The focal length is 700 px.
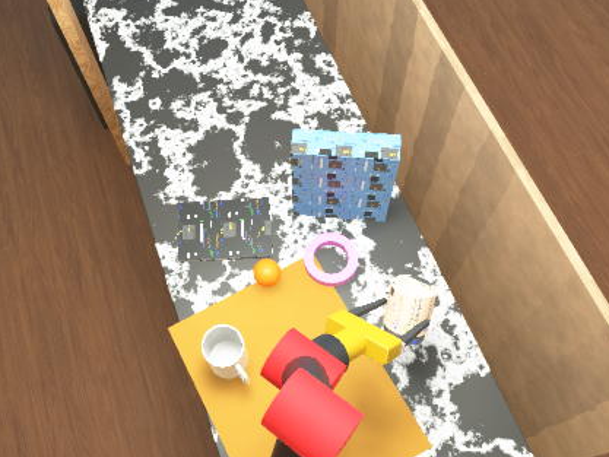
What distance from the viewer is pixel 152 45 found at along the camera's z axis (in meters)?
1.79

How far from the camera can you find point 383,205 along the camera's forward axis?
1519 millimetres

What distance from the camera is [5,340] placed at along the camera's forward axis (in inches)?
94.08

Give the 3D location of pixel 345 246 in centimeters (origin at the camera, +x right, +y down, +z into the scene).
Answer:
(8.6, 3.7, 154.7)

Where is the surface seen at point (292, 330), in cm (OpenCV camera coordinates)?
(-1.9, 15.5, 108.4)

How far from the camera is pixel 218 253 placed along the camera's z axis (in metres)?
1.56

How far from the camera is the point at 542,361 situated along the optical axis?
170.2 centimetres

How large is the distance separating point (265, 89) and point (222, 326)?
648mm

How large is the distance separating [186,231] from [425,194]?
2.579ft

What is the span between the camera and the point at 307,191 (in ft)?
4.88

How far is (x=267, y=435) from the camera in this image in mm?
1417

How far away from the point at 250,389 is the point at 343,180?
1.529ft

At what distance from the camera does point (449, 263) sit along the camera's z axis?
208.3 centimetres

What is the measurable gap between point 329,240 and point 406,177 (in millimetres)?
693

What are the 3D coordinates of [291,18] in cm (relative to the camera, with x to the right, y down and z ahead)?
(-3.3, -55.3, 182.4)

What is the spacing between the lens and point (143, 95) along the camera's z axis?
1734mm
